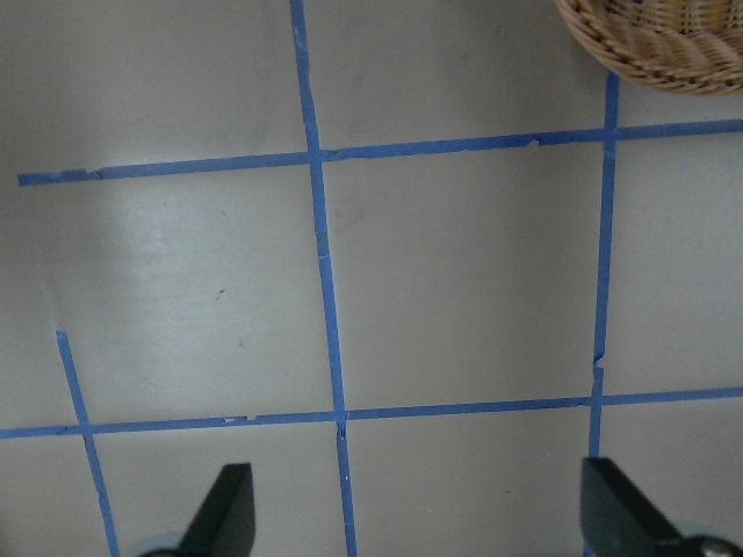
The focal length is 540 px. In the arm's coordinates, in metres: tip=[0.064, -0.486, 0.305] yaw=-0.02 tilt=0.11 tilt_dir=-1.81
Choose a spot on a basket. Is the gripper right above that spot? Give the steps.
Basket: pixel (666, 45)
Where the gripper would land: (396, 267)
Error right in the picture ≈ 0.191 m
Error up in the picture ≈ 0.163 m
Picture right, in the arm's axes = (cos(yaw), sin(yaw)) = (cos(-0.02), sin(-0.02)) = (1.000, -0.020)
Picture up, in the arm's axes = (-sin(yaw), cos(yaw)) = (0.020, 1.000)
Move = error right × picture right + error up × picture up = 0.191 × (1.000, -0.020) + 0.163 × (0.020, 1.000) = (0.194, 0.159) m
New position = tip + move = (0.064, -0.486) + (0.194, 0.159) = (0.258, -0.327) m
Distance to move = √(0.194² + 0.159²) = 0.251 m
Lined up (within 0.02 m)? 0.251 ≥ 0.02, so no
